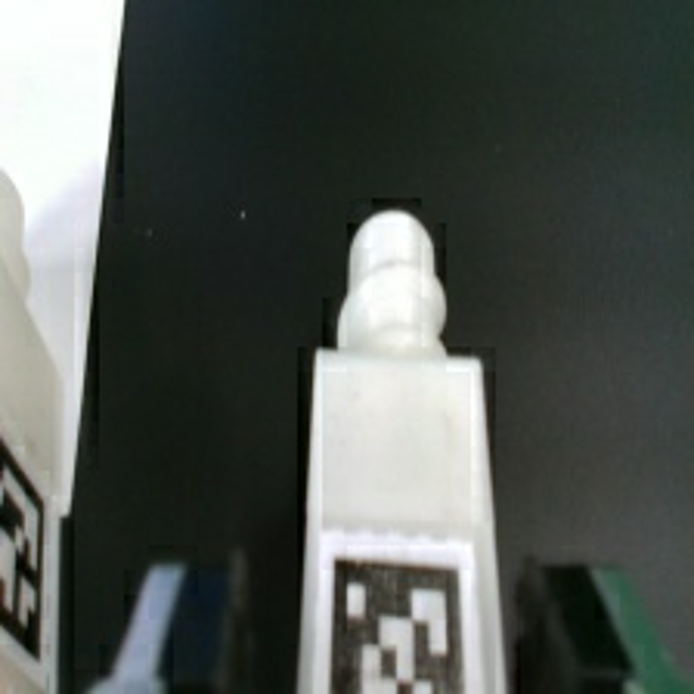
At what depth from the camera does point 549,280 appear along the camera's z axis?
13.4 centimetres

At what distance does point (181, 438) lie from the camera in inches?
4.60

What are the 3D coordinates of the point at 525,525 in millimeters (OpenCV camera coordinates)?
(39, 23, 110)

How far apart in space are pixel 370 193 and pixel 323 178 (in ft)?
0.047

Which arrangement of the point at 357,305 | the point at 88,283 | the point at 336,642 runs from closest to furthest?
the point at 336,642 < the point at 357,305 < the point at 88,283

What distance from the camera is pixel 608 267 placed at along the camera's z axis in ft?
0.443

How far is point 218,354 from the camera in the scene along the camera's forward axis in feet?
0.411

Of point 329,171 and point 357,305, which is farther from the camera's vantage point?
point 329,171

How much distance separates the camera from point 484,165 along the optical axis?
149 millimetres

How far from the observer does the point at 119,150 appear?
0.150 m

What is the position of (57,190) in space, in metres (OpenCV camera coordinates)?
(-0.086, -0.025, 0.144)

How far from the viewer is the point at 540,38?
169mm

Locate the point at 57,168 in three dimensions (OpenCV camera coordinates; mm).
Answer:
(-88, -29, 147)

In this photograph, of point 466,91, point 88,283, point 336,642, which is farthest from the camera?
point 466,91

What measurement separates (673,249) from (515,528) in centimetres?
7.1

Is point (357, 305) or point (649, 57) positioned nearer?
point (357, 305)

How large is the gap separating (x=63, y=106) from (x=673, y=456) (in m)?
0.182

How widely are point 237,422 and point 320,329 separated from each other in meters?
0.025

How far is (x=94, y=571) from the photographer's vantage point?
0.106 m

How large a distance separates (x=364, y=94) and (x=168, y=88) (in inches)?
2.50

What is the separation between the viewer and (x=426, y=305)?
0.101m

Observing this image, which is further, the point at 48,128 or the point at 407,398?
the point at 48,128

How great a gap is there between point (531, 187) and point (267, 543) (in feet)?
0.314
